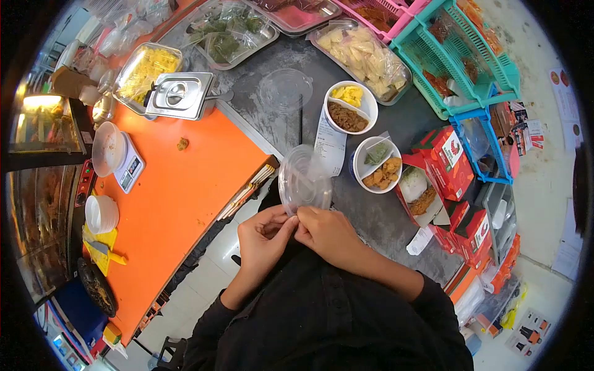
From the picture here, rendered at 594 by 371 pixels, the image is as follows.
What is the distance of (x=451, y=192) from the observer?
1.259ft

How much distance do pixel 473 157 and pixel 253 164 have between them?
0.74 metres

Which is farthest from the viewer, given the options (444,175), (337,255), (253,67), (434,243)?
(434,243)

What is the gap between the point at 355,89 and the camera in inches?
15.15

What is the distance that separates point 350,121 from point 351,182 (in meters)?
0.16

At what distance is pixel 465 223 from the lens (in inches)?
14.22

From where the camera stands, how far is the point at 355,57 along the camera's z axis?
0.38 metres

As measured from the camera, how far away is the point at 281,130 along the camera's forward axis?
0.45 meters

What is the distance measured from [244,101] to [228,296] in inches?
17.32

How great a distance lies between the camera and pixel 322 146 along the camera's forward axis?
44.6cm

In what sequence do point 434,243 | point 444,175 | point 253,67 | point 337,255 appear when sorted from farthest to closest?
point 434,243, point 253,67, point 444,175, point 337,255

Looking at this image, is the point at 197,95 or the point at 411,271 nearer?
the point at 411,271

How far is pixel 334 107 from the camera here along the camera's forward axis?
40.1 centimetres

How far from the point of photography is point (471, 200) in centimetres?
50.9

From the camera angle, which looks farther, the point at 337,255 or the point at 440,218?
the point at 440,218

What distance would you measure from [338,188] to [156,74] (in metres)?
0.63

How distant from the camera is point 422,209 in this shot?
45.0 centimetres

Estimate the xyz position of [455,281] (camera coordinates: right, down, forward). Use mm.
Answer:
(701, 402, 543)

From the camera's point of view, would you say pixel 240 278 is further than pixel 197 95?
No

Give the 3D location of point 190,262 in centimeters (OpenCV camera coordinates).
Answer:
(-75.3, 50.9, 112.8)

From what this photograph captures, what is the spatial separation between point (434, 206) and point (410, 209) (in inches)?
4.34

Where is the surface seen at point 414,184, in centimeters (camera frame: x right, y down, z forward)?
(31.3, -1.6, 43.9)

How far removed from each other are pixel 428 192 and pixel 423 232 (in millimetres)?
157
